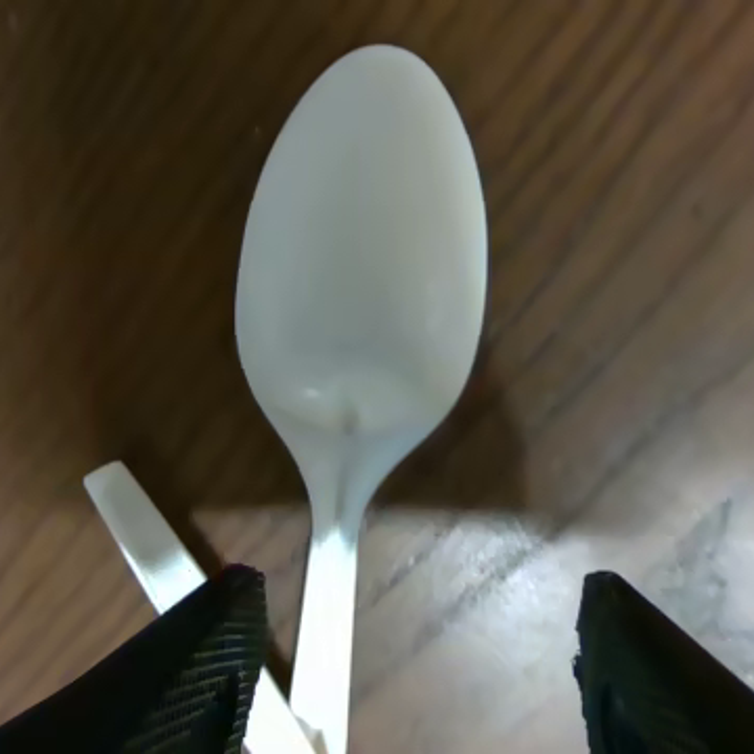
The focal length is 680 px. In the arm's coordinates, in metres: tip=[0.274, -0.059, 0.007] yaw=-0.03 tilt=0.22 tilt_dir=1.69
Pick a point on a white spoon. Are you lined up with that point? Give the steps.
White spoon: at (363, 250)
Where the gripper would land: (422, 552)
Error right in the image ≈ -0.009 m
Error up in the image ≈ 0.051 m
Image right, in the arm's axes = (cos(yaw), sin(yaw)) = (cos(-0.03), sin(-0.03)) = (1.000, -0.030)
Image up, in the arm's axes = (-sin(yaw), cos(yaw)) = (0.030, 1.000)
Move = error right × image right + error up × image up = -0.009 × (1.000, -0.030) + 0.051 × (0.030, 1.000) = (-0.007, 0.051) m
Target = tip + move = (0.274, -0.059) + (-0.007, 0.051) = (0.267, -0.008) m
Length of the move = √((-0.007)² + 0.051²) = 0.051 m
Lined up (within 0.02 m)? 0.051 ≥ 0.02, so no
